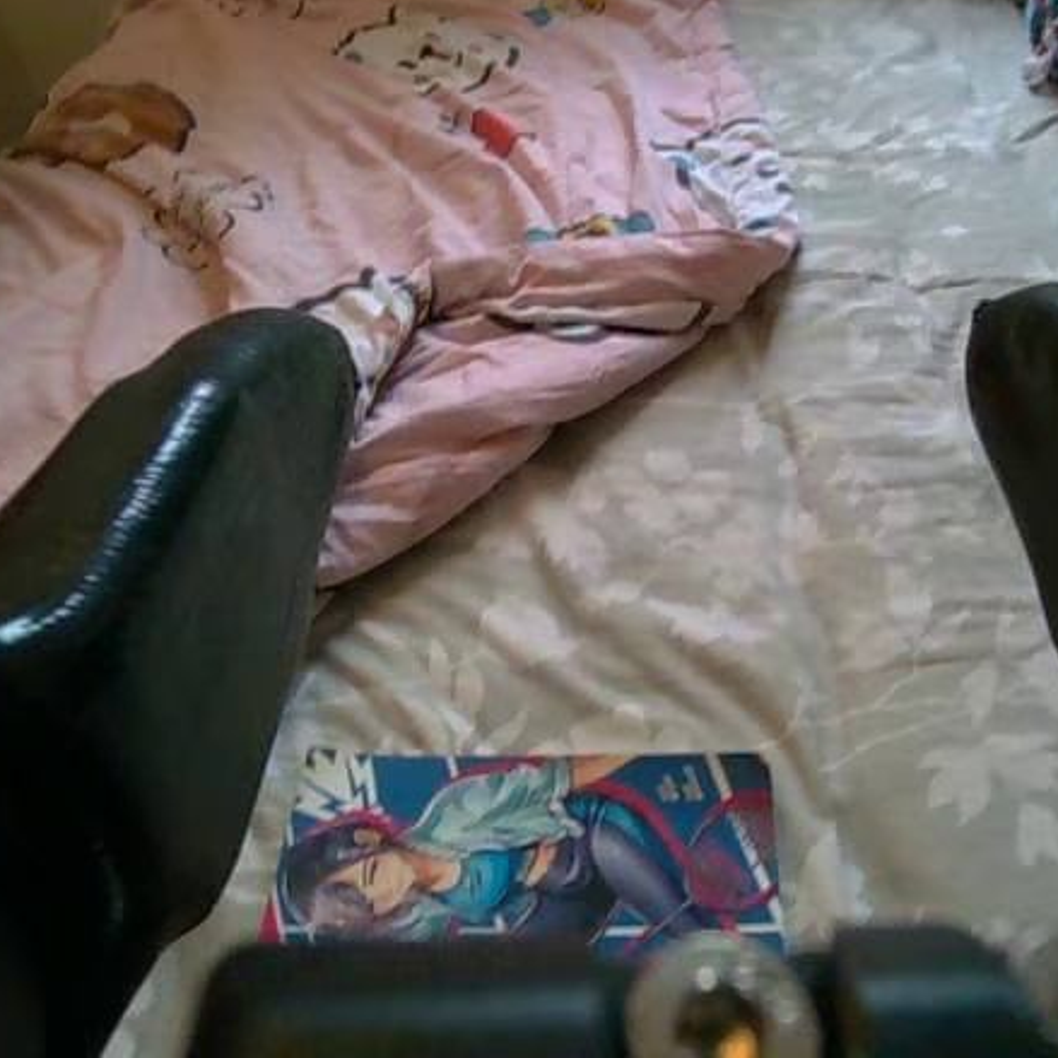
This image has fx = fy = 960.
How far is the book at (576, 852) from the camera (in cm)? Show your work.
True span ≈ 15.2 cm
Endpoints: (281, 849), (778, 855)
Span in the image = √((778 − 281)² + (855 − 849)²) = 497 px
Depth = focal length × true span / span in the image = 960 × 15.2 / 497 = 29.4 cm
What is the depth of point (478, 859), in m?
0.289
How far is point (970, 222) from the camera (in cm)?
59.5
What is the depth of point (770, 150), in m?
0.627
